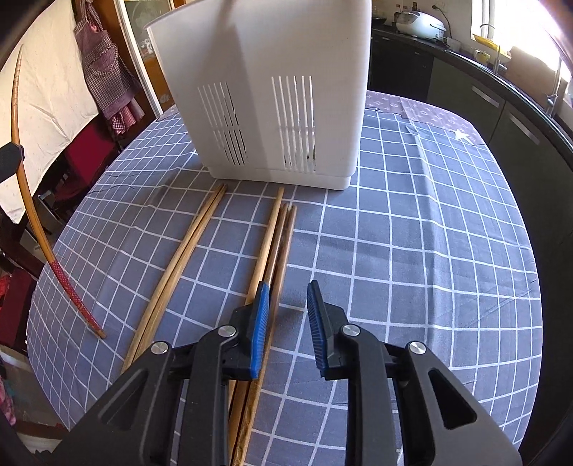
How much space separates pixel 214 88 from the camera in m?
0.12

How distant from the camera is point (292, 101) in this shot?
0.12 m

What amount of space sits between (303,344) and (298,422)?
0.05 metres

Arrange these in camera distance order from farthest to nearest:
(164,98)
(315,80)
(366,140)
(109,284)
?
1. (164,98)
2. (366,140)
3. (109,284)
4. (315,80)

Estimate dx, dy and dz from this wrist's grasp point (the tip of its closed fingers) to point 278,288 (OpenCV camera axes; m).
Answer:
(-0.005, -0.004, 0.007)

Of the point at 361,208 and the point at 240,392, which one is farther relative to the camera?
the point at 361,208

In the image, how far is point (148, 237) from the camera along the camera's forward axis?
0.571ft

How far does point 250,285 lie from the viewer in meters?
0.14

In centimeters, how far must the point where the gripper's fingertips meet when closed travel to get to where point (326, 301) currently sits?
2.5

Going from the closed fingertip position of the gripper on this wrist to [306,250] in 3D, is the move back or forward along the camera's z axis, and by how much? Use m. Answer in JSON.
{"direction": "forward", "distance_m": 0.021}

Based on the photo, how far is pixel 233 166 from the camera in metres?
0.18

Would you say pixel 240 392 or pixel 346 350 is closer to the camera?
pixel 346 350

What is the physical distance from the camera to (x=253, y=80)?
0.350 ft

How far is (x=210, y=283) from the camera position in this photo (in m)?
0.14

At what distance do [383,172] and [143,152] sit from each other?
327 millimetres

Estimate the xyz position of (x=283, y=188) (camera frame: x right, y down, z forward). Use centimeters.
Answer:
(-0.1, -3.9, 17.9)

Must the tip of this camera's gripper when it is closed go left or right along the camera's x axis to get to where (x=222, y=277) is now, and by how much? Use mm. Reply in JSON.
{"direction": "left", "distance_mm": 44}

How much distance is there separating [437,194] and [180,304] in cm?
23.2

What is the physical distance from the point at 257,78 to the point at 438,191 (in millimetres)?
179

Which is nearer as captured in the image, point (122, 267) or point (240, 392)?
point (240, 392)

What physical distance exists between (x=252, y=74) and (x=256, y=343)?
0.14 meters

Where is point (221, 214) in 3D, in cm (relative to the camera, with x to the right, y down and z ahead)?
(-5.2, -1.8, 17.6)

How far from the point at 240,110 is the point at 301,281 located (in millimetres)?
120

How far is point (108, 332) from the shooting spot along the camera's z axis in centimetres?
12.6

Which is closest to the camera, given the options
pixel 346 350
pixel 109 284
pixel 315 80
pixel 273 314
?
pixel 346 350

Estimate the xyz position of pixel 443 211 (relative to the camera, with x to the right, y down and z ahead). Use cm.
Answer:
(13.8, -2.2, 15.4)

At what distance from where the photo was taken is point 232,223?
0.556 ft
